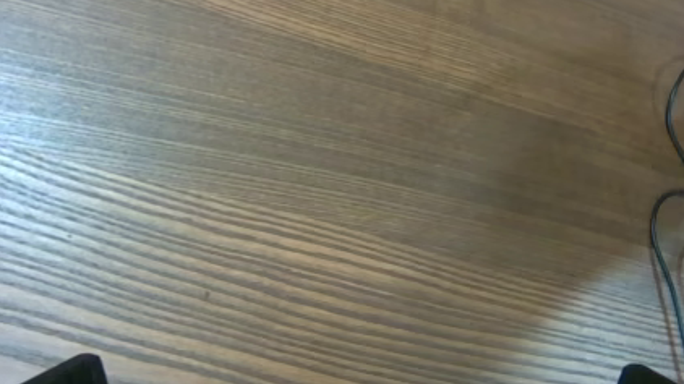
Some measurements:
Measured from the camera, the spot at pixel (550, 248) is 374mm away.
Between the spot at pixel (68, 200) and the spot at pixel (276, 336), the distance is 146mm.
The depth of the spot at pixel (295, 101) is 352mm.
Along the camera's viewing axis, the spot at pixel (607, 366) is 368mm out.
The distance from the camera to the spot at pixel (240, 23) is 353mm.
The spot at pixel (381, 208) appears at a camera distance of 352mm.
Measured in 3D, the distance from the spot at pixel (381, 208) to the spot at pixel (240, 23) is 154mm.
